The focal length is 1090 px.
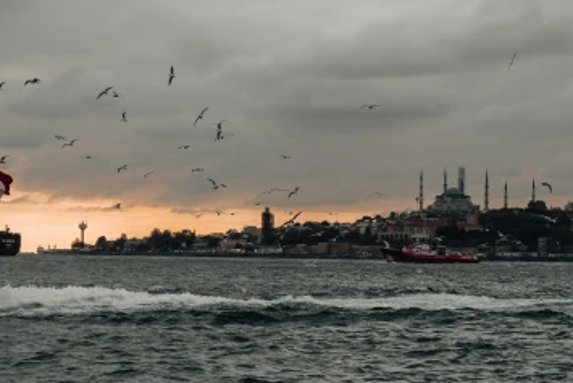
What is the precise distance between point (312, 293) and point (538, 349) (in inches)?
1582

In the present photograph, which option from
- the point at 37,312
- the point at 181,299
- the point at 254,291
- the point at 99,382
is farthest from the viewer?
the point at 254,291

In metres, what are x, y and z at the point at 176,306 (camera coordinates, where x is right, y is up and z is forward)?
(-5.33, -5.55, 52.85)

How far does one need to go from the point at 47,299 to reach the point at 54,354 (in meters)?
23.0

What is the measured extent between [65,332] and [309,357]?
1085 centimetres

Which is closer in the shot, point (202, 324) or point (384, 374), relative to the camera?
point (384, 374)

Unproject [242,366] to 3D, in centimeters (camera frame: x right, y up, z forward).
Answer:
(-118, -470, 2956)

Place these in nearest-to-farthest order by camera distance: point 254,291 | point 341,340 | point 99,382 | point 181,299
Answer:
1. point 99,382
2. point 341,340
3. point 181,299
4. point 254,291

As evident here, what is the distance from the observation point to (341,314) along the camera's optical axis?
50.0 m

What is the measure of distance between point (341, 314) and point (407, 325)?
5981mm

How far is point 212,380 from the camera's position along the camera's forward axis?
26.6 metres

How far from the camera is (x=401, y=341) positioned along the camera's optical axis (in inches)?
1475

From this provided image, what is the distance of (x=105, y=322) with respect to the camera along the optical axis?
43.6m

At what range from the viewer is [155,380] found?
26.1 metres

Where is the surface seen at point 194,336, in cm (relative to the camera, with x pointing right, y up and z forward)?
(-322, -506, 3809)

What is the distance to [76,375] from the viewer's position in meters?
26.8

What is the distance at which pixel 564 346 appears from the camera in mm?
37121

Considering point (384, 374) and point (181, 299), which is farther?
point (181, 299)

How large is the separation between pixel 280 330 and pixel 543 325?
11951 mm

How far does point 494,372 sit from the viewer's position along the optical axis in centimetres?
2920

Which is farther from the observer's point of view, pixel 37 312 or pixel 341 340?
pixel 37 312

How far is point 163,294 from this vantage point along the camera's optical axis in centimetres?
6361

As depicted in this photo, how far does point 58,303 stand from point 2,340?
17954 millimetres
